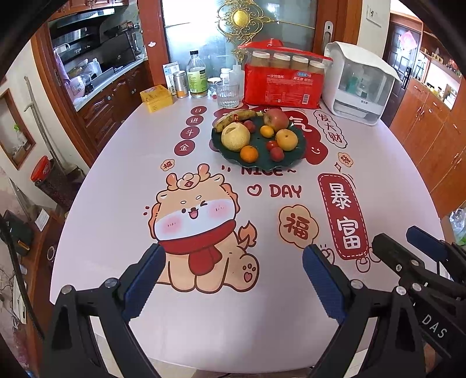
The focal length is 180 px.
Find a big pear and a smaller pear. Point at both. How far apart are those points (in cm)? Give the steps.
Big pear: at (235, 137), depth ≈ 37.5 cm
Smaller pear: at (287, 140), depth ≈ 38.3 cm
Gap in the image plane ≈ 11.9 cm
Depth gap = 38.3 - 37.5 = 0.8 cm
Straight-line distance = sqrt(gap in the image plane^2 + depth gap^2) = sqrt(11.9^2 + 0.8^2) = 11.9 cm
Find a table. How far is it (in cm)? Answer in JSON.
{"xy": [116, 203], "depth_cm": 34.7}
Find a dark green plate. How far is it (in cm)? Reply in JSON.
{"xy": [258, 163], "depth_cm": 39.0}
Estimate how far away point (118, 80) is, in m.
1.17
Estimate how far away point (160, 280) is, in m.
0.26
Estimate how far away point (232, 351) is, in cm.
19.6
